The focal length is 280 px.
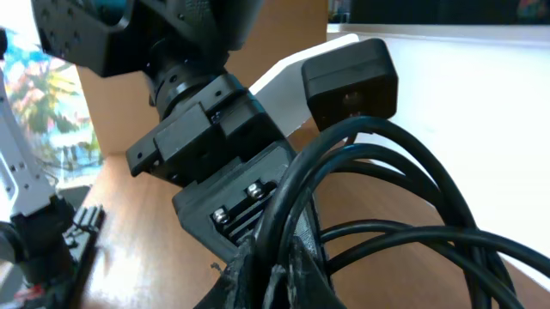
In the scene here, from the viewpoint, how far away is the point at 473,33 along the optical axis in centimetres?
53.3

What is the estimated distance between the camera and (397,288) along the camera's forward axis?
0.46m

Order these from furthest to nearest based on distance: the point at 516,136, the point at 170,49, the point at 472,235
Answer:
1. the point at 516,136
2. the point at 170,49
3. the point at 472,235

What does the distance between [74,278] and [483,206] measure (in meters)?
0.76

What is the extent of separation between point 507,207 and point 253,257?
23.53 inches

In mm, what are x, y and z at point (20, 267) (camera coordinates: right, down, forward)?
(-380, 172, 417)

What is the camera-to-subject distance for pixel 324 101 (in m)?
0.14

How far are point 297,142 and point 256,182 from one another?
88.5cm

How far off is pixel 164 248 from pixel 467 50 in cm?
70.5

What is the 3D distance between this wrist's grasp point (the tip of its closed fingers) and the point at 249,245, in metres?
0.01

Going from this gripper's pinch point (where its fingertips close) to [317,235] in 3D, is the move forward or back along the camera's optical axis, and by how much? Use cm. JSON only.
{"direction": "forward", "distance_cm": 3.2}

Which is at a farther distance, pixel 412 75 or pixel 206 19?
pixel 412 75

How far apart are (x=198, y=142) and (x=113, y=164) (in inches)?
35.04

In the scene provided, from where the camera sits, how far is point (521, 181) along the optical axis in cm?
46.9

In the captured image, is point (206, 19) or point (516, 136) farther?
point (516, 136)

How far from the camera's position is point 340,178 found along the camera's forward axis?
0.78m

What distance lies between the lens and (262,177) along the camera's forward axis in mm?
132

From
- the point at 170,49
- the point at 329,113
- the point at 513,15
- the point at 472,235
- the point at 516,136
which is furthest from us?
the point at 513,15

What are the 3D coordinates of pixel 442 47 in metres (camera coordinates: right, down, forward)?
(0.358, -0.223, 0.585)

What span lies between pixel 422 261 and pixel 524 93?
33.0 centimetres

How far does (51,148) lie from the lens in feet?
7.83

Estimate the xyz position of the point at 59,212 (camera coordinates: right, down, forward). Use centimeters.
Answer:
(-32.5, 9.0, 42.2)

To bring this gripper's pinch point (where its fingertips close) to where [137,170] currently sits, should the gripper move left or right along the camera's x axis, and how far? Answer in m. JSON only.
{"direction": "left", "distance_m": 0.060}

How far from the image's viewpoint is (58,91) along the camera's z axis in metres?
2.22

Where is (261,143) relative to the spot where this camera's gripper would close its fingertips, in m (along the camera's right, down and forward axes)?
(-0.005, -0.039, 0.037)

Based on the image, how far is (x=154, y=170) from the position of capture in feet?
0.42
